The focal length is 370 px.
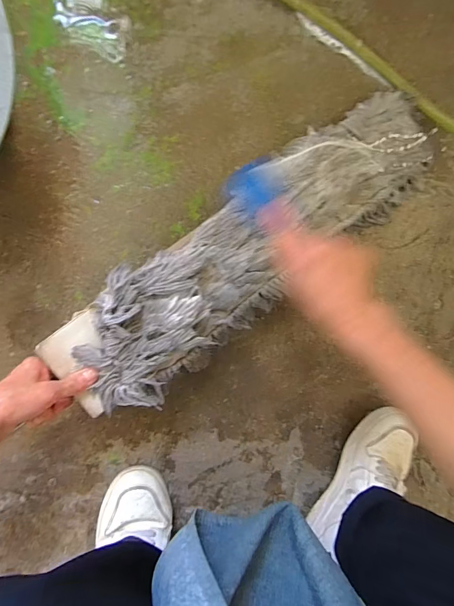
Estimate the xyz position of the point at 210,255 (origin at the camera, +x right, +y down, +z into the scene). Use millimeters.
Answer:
(-20, -56, 446)

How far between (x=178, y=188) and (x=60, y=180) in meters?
0.161

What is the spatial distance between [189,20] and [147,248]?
327mm

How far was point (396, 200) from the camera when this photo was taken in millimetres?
563

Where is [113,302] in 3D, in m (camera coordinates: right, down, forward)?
(-0.130, -0.001, 0.430)

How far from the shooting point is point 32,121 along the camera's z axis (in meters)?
0.502

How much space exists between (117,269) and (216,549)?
0.310 meters

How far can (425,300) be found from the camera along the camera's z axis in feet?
1.995

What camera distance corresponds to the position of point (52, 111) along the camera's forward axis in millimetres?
506

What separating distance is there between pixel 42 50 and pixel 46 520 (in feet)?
2.086

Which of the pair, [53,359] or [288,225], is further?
[288,225]

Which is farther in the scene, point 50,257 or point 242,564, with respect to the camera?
point 50,257

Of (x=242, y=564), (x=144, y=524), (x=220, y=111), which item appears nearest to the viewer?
(x=242, y=564)

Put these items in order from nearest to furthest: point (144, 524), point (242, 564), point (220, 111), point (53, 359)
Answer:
point (242, 564) → point (53, 359) → point (144, 524) → point (220, 111)

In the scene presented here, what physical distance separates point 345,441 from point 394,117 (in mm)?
495

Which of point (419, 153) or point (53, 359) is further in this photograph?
point (419, 153)

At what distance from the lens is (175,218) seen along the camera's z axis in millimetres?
541

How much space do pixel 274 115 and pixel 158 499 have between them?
22.51 inches

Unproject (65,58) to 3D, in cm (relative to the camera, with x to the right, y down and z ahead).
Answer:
(-21.8, -33.0, 50.4)

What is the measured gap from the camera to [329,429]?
586 millimetres

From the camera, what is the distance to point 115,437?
536 millimetres

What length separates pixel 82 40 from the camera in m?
0.508

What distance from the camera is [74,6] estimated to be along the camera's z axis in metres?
0.500
